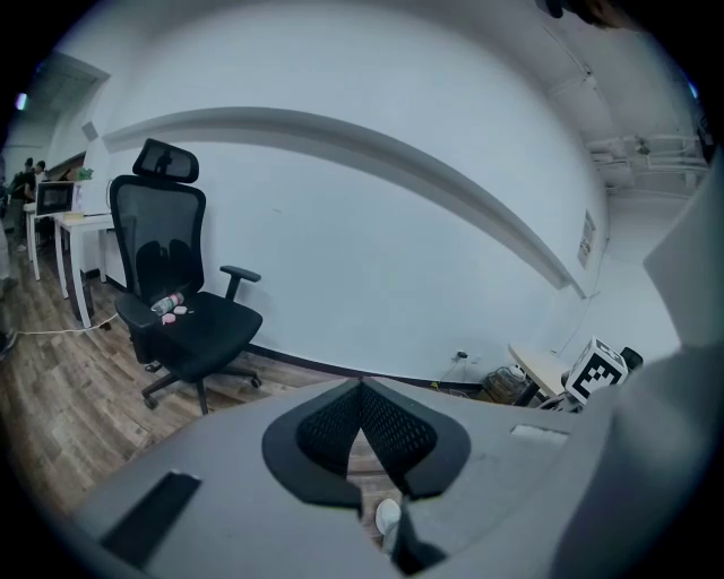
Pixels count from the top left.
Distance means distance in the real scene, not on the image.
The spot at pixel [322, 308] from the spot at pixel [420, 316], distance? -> approx. 25.4 inches
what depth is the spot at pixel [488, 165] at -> approx. 27.3 inches
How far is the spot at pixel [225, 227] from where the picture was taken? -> approx. 32.5 inches
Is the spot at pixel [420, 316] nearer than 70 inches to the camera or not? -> yes
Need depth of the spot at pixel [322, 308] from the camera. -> approx. 41.1 inches
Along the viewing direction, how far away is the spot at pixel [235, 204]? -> approx. 31.2 inches
